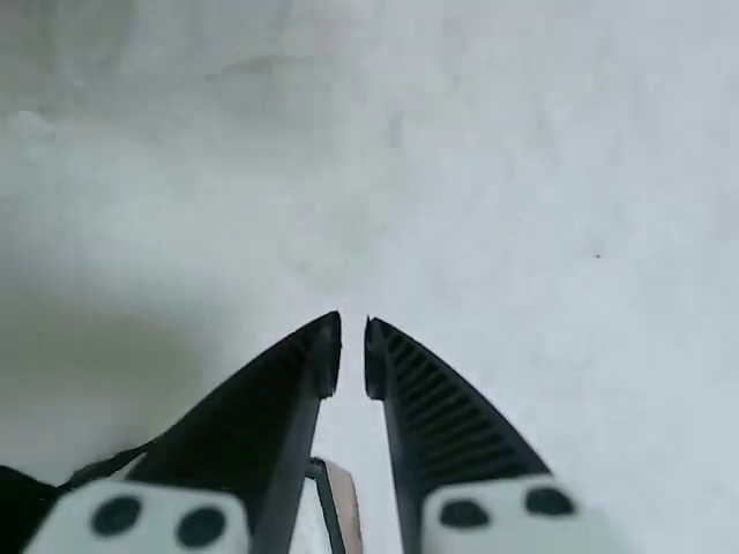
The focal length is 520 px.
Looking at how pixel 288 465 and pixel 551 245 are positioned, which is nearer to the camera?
pixel 288 465

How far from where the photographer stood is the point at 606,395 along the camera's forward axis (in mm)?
212

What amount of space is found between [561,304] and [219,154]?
0.133 metres

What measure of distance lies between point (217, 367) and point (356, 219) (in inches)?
3.26

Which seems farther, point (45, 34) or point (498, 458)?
point (45, 34)

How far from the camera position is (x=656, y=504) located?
0.230m

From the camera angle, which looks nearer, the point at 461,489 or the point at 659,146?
the point at 461,489

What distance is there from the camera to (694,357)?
205 millimetres

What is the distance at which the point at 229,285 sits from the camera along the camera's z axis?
193mm

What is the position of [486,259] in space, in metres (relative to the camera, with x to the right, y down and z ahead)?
(0.039, -0.007, 0.189)

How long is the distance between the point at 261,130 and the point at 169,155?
32mm

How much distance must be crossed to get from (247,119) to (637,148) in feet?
0.421

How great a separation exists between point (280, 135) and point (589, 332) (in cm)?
13.5

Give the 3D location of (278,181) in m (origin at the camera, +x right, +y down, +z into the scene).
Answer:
(-0.035, -0.033, 0.177)

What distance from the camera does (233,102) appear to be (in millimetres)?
167

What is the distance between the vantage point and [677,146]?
0.172m

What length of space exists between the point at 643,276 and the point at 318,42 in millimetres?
139

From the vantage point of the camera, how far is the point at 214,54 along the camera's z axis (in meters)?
0.161

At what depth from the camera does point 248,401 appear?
0.103 meters

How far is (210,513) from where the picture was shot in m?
0.073

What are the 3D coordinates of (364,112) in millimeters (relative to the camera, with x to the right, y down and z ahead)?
(-5, -53, 168)
